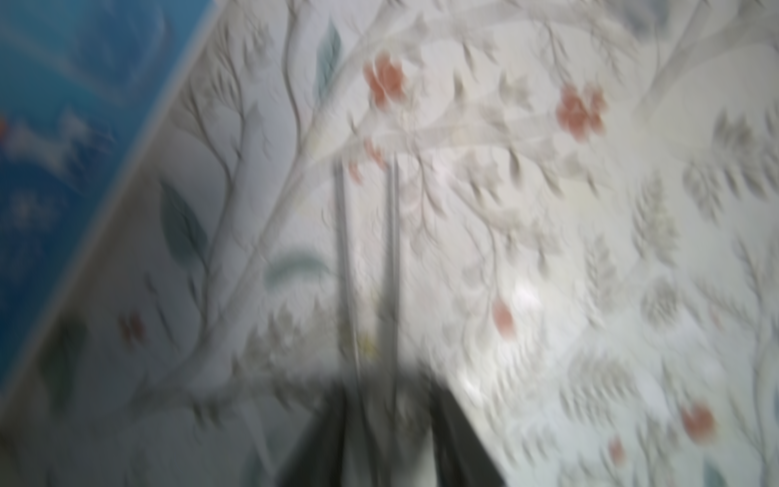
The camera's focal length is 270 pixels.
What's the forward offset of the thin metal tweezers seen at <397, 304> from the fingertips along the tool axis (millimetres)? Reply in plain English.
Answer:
Something like 19 mm.
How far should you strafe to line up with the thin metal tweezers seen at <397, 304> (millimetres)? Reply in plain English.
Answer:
Roughly 4 mm right for the thin metal tweezers seen at <397, 304>.
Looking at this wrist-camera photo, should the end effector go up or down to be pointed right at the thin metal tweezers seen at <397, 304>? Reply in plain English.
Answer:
It has to go up to point at the thin metal tweezers seen at <397, 304>.
